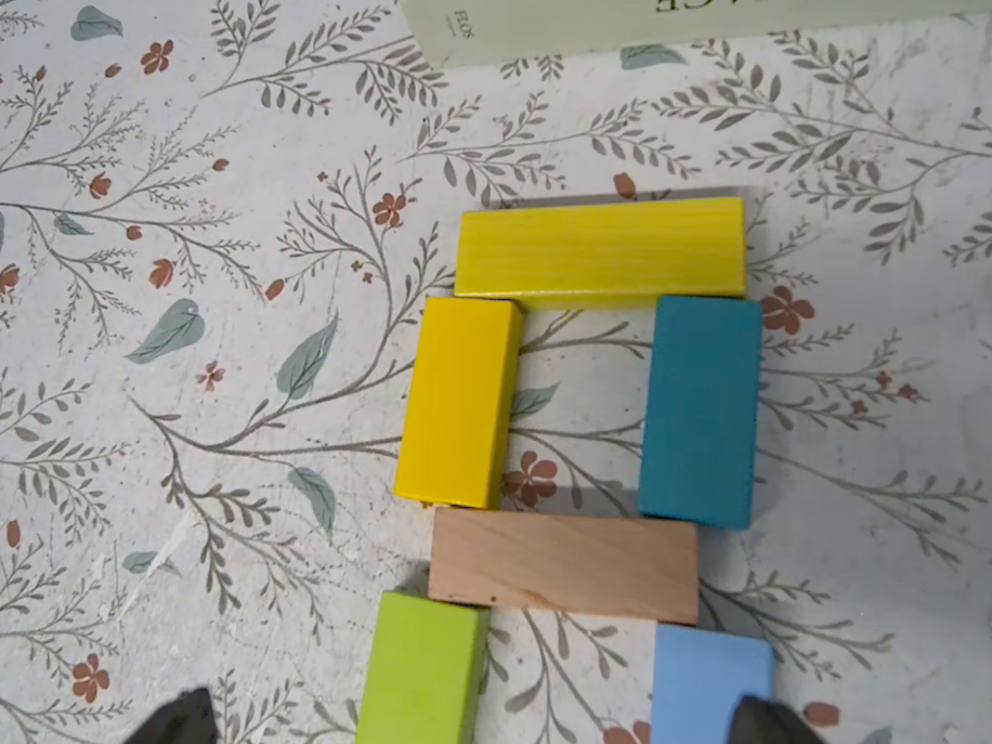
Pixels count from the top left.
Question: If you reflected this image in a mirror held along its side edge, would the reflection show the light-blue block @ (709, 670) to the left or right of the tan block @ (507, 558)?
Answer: Left.

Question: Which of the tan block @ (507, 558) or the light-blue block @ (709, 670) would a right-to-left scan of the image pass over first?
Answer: The light-blue block.

